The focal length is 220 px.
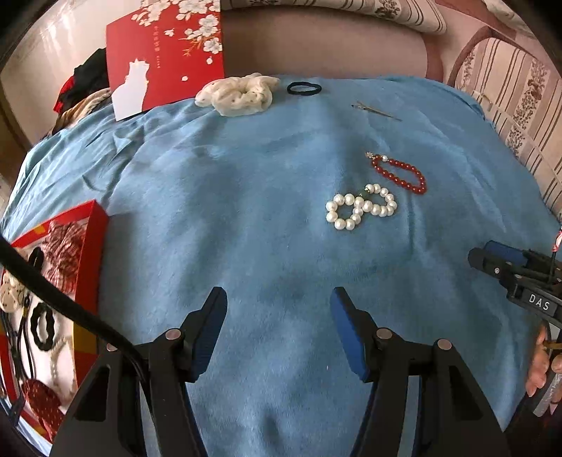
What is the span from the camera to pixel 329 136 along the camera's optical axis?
221 millimetres

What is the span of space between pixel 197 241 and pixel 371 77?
53.9 centimetres

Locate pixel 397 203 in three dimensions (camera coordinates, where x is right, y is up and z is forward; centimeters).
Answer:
(11.8, 3.2, 19.0)

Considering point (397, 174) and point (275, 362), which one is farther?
point (397, 174)

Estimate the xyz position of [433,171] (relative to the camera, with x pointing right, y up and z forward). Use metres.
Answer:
(0.195, 0.080, 0.214)

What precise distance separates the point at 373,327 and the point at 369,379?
0.025 m

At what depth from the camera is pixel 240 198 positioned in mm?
188

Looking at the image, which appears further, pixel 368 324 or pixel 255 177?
pixel 255 177

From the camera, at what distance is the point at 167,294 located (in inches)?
5.68

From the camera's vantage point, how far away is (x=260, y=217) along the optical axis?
0.180 m

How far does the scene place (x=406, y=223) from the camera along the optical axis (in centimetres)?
17.8

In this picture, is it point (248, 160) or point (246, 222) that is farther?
point (248, 160)

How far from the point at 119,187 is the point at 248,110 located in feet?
0.653

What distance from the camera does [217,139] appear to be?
231 millimetres

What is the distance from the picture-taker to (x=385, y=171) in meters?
0.209

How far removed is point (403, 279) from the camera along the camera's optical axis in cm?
15.1

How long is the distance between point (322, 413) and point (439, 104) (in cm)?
56.9

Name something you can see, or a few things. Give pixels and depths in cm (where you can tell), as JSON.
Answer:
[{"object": "checked red scrunchie", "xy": [67, 253]}, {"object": "black hair tie", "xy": [304, 88]}, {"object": "blue blanket", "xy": [246, 218], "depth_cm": 18.0}, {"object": "white scrunchie", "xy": [239, 93], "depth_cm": 25.5}, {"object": "red bead bracelet", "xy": [400, 174]}, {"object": "red box", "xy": [95, 246], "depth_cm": 15.0}]
